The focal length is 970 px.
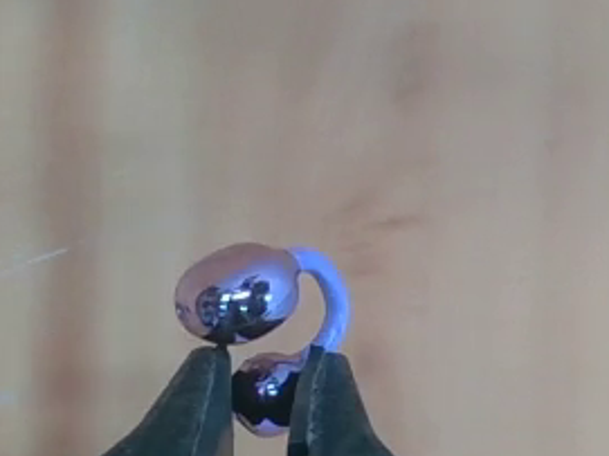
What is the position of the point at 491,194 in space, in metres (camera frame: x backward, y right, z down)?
(-0.316, 0.061, -0.011)

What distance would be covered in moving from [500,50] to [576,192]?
5.8cm

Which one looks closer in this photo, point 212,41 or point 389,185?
point 212,41

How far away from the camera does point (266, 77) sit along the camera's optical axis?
10.70 inches

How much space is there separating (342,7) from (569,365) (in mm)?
146

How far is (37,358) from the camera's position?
23.5cm

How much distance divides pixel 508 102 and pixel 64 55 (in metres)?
0.150

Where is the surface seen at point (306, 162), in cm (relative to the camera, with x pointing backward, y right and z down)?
(-27.8, 0.1, -1.8)

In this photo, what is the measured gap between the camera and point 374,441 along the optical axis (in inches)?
4.08

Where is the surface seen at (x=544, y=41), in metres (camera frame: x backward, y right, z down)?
(-0.330, 0.082, -0.063)

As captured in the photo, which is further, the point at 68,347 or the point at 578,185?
the point at 578,185

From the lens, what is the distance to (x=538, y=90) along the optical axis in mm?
328

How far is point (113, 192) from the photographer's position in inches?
9.72

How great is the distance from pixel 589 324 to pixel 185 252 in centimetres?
15.8

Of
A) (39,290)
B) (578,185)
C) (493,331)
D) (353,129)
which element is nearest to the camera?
(39,290)

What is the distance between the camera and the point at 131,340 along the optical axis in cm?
24.9

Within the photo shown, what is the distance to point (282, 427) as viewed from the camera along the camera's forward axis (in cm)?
10.7

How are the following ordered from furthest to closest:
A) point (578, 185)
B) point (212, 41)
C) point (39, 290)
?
point (578, 185), point (212, 41), point (39, 290)

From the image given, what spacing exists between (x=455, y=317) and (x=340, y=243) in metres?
0.050

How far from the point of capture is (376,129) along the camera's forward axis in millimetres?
292

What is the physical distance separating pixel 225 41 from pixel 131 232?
0.059 m

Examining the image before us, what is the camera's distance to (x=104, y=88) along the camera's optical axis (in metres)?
0.247
